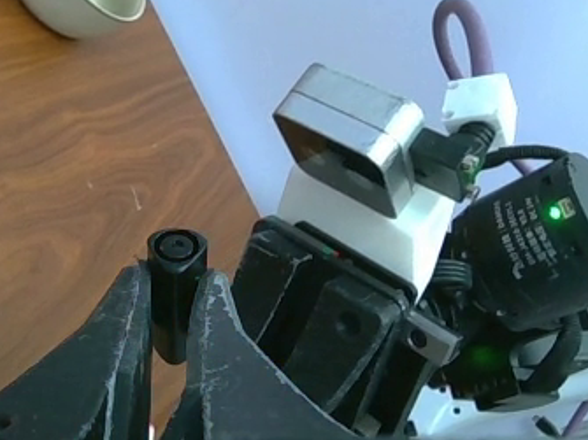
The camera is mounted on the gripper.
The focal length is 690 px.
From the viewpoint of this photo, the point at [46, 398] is 8 cm away.
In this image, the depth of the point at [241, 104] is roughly 87 cm.
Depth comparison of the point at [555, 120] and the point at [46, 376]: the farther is the point at [555, 120].
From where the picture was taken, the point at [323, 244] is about 24 cm away.
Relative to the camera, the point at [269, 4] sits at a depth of 82 cm.
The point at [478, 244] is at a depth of 28 cm.
